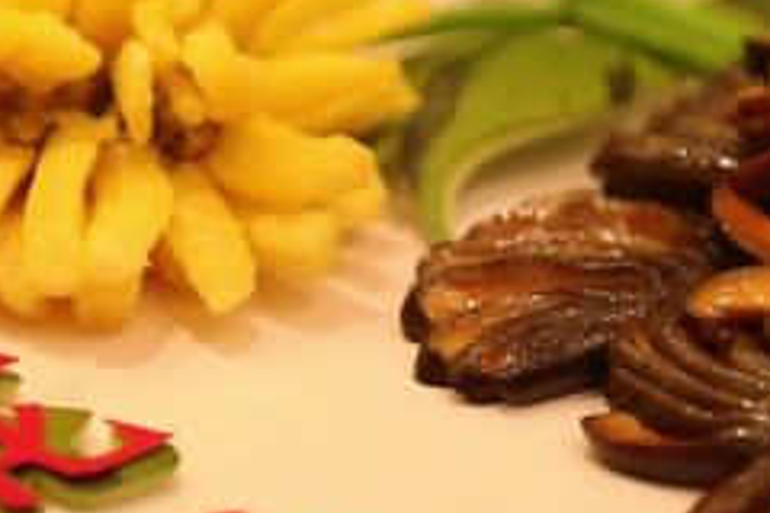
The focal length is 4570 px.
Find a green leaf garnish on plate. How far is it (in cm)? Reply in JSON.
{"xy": [502, 107], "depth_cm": 59.6}
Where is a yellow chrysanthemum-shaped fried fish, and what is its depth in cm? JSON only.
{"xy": [104, 84], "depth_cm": 55.6}
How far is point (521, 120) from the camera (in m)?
0.594
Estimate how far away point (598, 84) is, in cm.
60.6
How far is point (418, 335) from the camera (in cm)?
55.1
